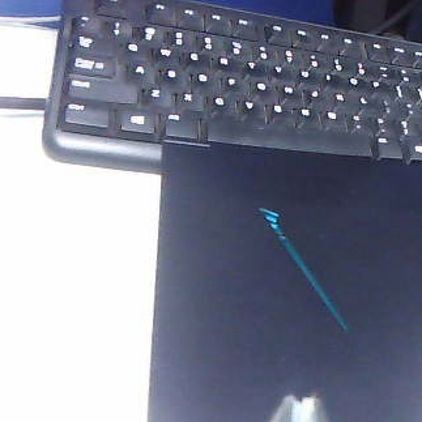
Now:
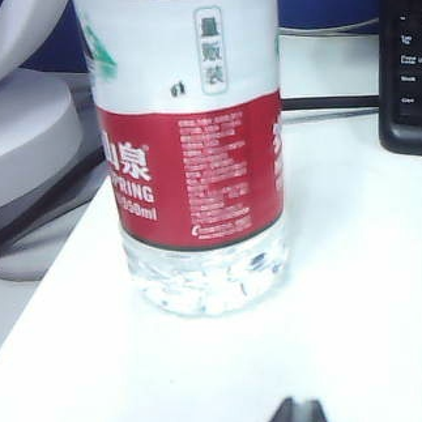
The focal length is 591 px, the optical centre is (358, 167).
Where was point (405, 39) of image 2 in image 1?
[84, 42]
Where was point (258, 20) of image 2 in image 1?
out of view
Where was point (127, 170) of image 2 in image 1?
out of view
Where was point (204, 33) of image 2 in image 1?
out of view
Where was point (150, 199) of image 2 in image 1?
out of view
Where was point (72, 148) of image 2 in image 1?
out of view
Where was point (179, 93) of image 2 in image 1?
out of view
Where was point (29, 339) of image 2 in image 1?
out of view
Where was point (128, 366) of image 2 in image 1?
out of view
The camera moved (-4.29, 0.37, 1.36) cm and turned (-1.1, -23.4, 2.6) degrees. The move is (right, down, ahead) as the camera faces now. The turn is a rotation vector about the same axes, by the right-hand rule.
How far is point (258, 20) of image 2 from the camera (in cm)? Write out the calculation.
In image 1: out of view, so can't triangulate
Depth by eye ≈ 18.5 cm
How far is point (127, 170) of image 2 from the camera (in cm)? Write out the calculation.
In image 1: out of view, so can't triangulate
Depth by eye ≈ 19.6 cm
